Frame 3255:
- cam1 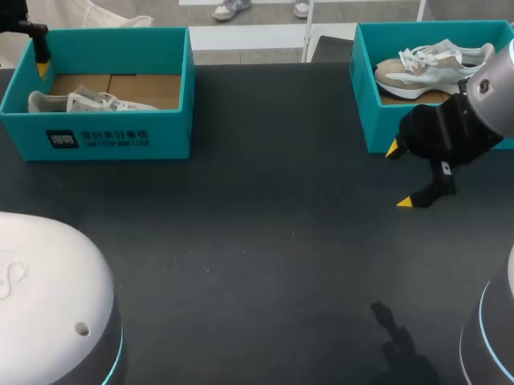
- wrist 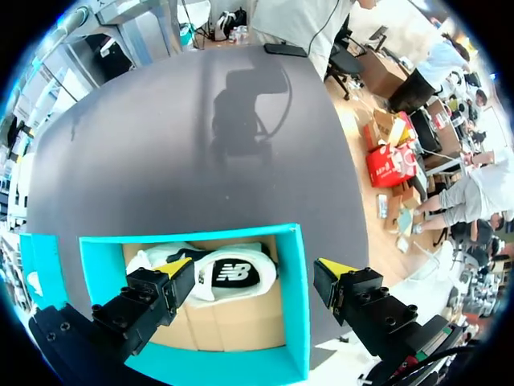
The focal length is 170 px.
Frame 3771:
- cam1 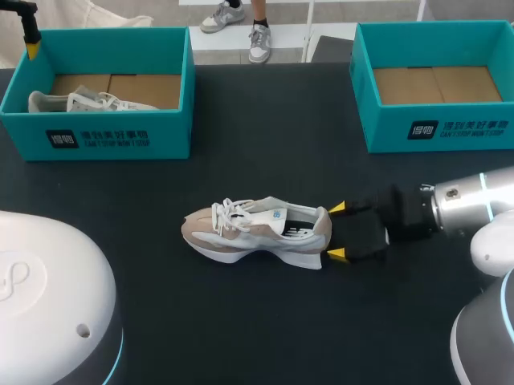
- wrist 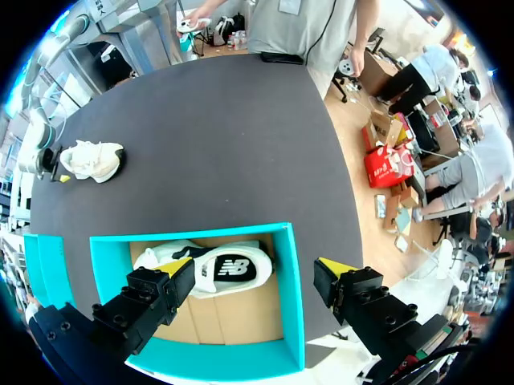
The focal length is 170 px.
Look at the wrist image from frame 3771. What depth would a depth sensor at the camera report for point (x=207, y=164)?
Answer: approximately 39.0 cm
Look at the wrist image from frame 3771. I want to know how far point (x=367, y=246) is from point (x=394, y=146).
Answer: approximately 94.0 cm
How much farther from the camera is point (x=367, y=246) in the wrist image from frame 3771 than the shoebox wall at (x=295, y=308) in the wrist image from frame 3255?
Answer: 93.5 cm
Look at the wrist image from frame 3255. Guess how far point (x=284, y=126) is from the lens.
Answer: approximately 38.8 cm
